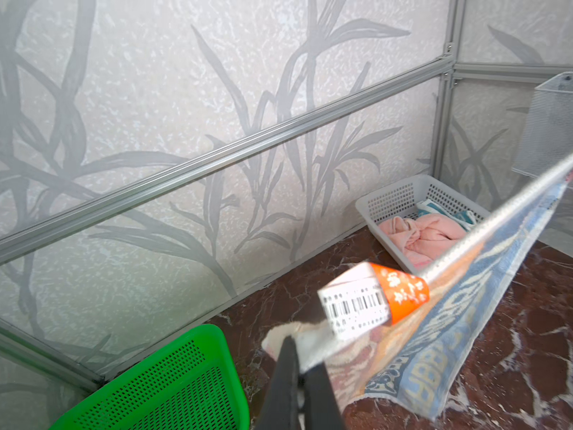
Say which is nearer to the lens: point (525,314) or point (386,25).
Point (525,314)
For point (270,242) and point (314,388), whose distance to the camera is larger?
Point (270,242)
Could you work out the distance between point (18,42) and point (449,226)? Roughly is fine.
86 centimeters
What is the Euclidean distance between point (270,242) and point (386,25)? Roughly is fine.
59 centimeters
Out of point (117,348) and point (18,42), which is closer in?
Point (18,42)
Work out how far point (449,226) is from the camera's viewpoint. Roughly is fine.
59 centimeters
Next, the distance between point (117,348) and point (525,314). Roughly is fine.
98 centimeters
